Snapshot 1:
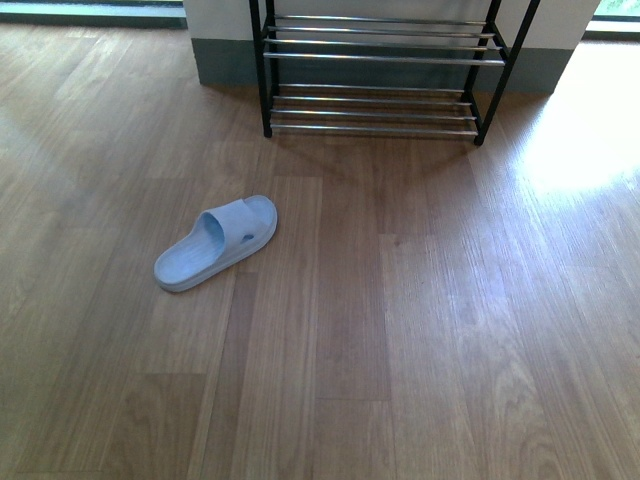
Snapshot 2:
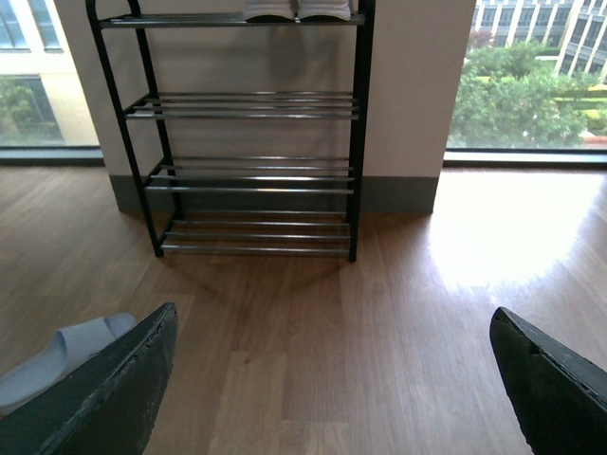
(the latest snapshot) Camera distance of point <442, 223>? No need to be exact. approximately 111 centimeters
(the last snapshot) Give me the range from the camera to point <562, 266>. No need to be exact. approximately 92 centimeters
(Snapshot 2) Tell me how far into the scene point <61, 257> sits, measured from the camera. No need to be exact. approximately 95 centimeters
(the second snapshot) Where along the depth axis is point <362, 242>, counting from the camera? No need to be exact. approximately 102 centimeters
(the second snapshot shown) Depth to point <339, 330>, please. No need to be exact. approximately 75 centimeters
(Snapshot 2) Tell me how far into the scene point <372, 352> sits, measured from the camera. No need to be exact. approximately 71 centimeters
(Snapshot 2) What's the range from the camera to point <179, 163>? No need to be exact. approximately 108 centimeters
